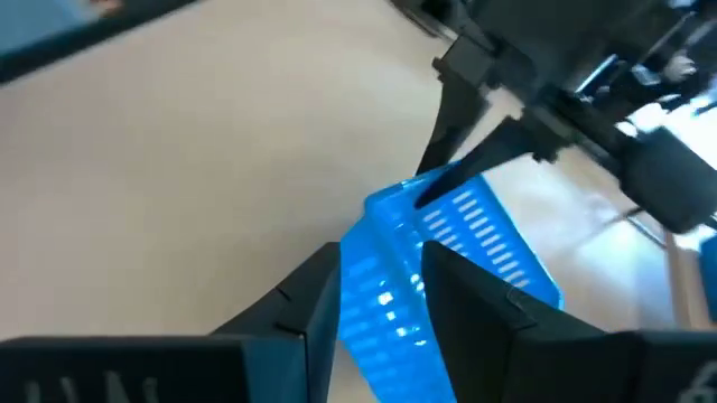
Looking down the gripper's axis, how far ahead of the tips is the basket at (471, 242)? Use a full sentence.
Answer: Measured along the approach axis, the fingertips are short of the basket at (471, 242) by 3.0 in.
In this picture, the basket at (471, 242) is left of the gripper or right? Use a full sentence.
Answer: From the hand's current position, the basket at (471, 242) is to the right.
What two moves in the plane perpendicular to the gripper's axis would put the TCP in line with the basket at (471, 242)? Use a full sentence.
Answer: Aligning the claw with the basket at (471, 242) in gripper coordinates takes 1.9 in right and 1.2 in down.
